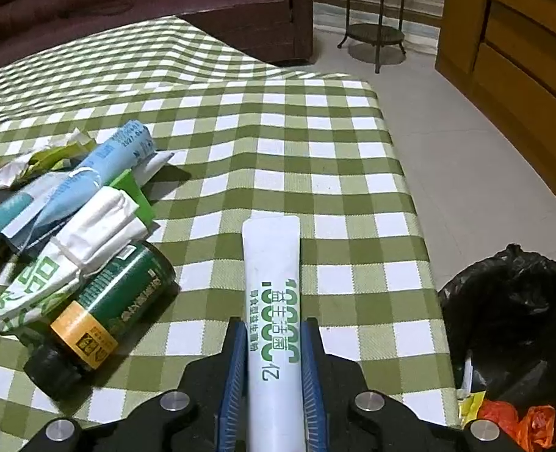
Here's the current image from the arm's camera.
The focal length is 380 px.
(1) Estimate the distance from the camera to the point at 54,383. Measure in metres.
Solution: 0.108 meters.
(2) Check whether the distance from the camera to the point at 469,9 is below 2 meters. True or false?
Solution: True.
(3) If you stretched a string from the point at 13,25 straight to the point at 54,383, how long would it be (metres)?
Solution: 2.250 meters.
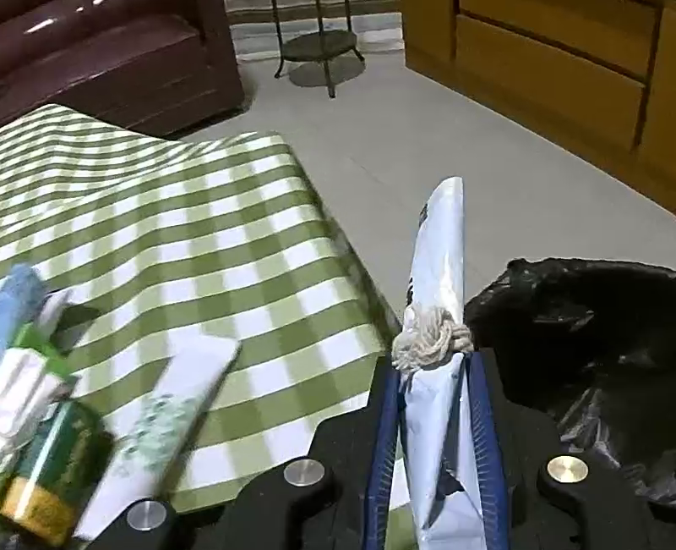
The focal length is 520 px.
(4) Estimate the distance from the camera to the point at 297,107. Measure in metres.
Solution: 1.709 meters.
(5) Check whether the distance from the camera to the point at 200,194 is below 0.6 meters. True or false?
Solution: True.
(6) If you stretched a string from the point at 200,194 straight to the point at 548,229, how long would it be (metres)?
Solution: 0.961 meters.
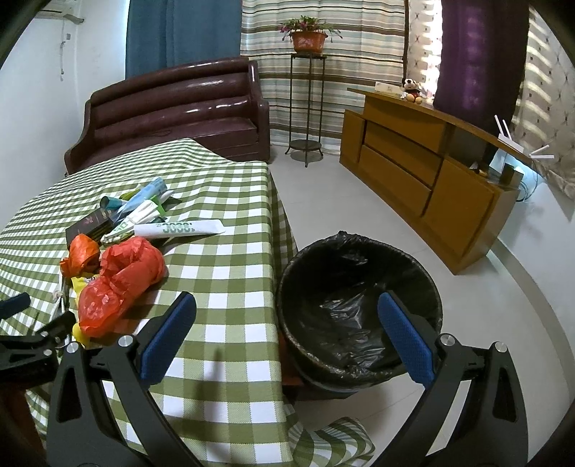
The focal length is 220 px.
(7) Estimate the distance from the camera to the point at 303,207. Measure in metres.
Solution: 1.327 meters.
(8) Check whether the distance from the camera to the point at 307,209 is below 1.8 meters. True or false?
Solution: True.
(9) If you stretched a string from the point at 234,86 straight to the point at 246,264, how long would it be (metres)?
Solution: 2.176 meters.
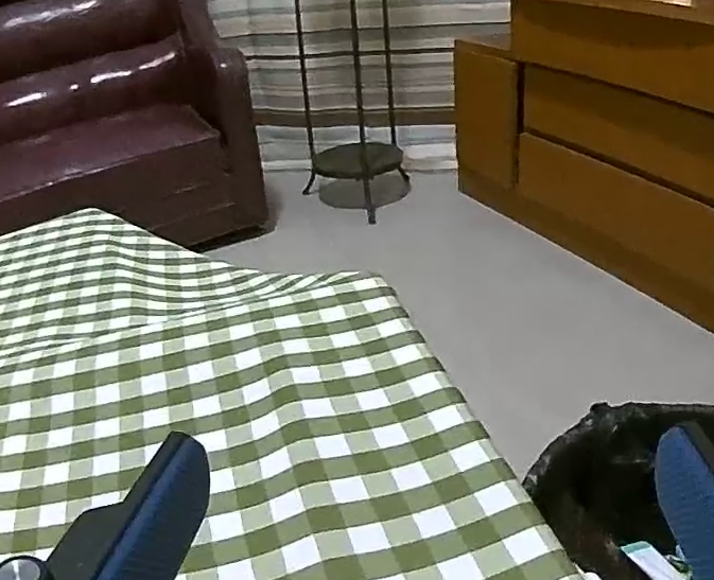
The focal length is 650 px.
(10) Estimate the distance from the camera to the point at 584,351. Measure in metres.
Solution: 1.282 meters.
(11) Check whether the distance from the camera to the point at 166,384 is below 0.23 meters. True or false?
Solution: False.
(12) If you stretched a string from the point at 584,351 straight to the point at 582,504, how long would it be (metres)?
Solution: 0.936 meters.
